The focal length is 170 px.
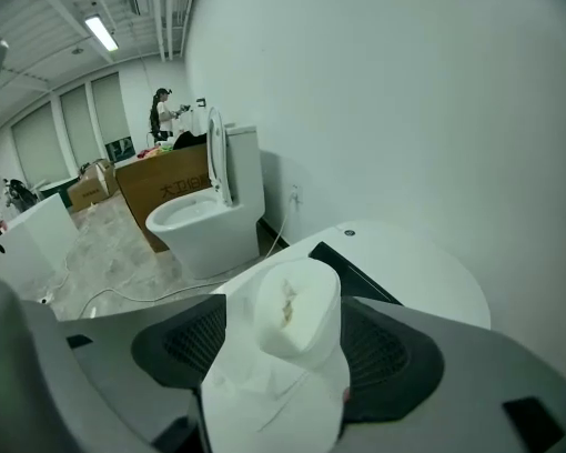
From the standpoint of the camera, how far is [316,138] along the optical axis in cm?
49.0

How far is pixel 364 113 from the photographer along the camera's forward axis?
12.86 inches

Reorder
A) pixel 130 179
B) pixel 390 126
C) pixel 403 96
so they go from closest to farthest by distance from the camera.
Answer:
1. pixel 403 96
2. pixel 390 126
3. pixel 130 179

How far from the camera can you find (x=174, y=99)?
2.826 metres

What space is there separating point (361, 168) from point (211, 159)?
772 millimetres

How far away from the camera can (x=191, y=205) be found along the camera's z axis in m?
0.914

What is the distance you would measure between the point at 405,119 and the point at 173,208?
1065 mm

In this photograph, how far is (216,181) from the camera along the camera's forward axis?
85.5 centimetres

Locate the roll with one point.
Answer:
[294, 309]

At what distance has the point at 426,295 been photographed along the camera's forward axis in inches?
8.11

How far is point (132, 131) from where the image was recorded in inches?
109.48

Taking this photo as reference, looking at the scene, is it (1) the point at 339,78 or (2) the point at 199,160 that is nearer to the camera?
(1) the point at 339,78

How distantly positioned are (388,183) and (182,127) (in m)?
3.490

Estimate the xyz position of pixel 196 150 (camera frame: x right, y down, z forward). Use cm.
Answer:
(-51.4, -45.2, 88.3)

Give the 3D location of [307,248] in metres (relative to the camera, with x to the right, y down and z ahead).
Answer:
(0.050, 0.044, 0.335)

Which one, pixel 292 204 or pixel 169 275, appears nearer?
pixel 292 204

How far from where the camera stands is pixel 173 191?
93.6 cm

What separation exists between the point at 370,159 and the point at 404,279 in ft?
0.923
